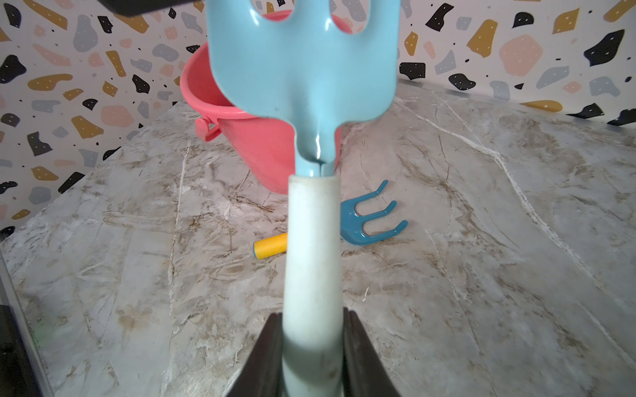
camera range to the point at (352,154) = 40 cm.
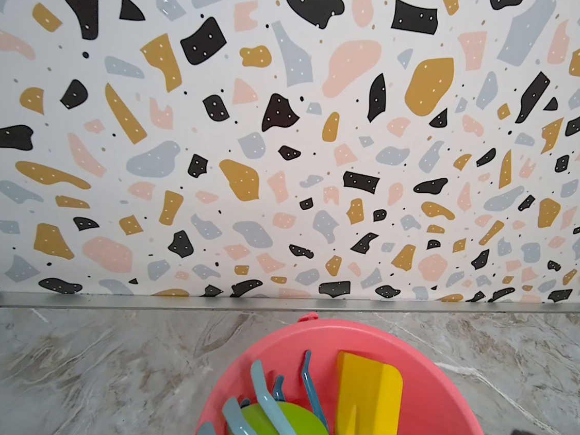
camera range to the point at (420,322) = 54 cm.
